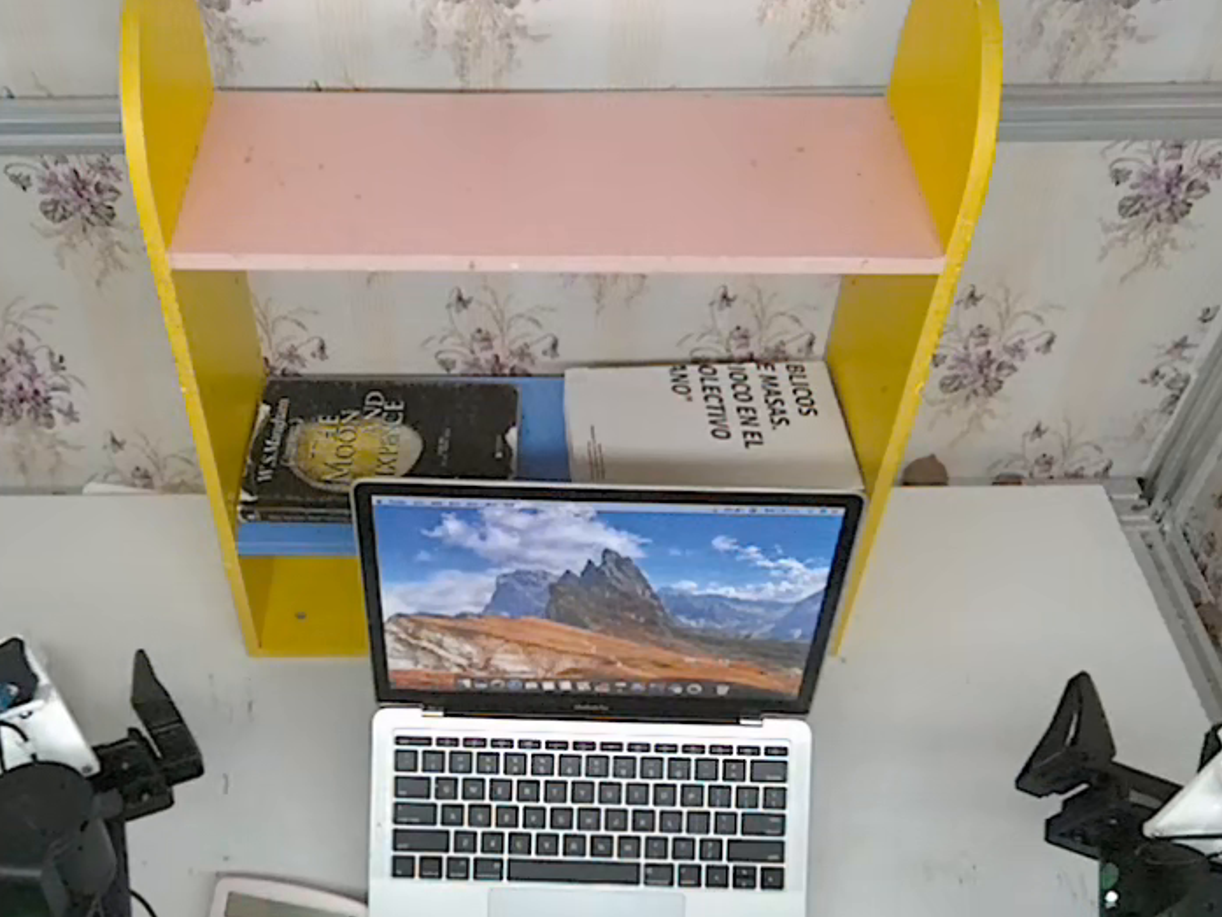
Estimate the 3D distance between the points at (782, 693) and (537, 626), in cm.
17.8
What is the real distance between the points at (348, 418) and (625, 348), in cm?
27.1
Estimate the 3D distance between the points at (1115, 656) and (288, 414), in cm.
73.8
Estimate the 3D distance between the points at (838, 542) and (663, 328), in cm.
45.2
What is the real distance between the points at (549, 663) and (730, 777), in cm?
15.3
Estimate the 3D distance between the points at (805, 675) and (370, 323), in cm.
52.4
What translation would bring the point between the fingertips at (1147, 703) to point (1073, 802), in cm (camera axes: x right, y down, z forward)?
-6.5, 5.4, -4.5
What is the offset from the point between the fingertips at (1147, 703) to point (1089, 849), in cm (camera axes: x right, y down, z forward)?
-5.0, 8.3, -3.3
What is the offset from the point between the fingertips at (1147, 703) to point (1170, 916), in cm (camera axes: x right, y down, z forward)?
-6.5, 9.4, -15.4
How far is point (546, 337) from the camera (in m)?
1.16
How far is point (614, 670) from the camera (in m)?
0.85
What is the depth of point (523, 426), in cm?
107.2
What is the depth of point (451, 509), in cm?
76.2
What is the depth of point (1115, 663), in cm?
111.2
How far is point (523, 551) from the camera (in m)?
0.78
